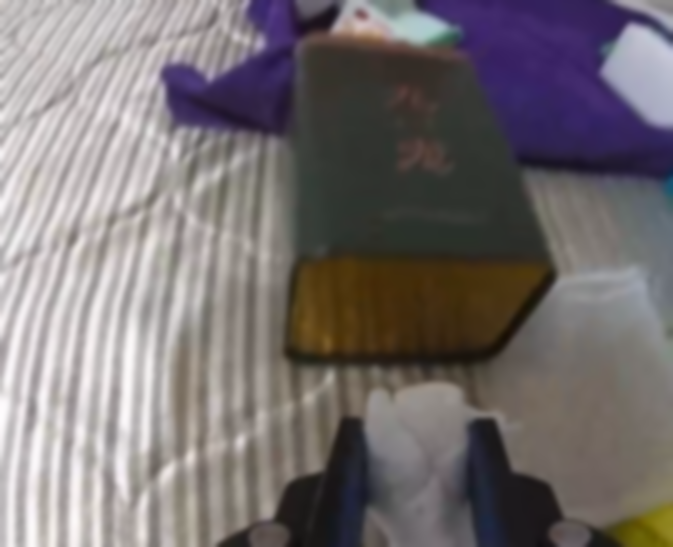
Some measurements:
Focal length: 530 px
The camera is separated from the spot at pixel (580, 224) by 254 mm.
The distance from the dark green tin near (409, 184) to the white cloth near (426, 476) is 85 mm.
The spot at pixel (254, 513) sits 153 mm from the camera.
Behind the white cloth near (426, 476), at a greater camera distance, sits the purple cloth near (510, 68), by 216 mm.
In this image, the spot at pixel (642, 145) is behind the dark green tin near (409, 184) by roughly 106 mm.
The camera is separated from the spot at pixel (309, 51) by 199 mm.
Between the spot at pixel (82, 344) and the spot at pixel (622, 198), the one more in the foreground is the spot at pixel (82, 344).
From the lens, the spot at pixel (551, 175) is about 273 mm away.
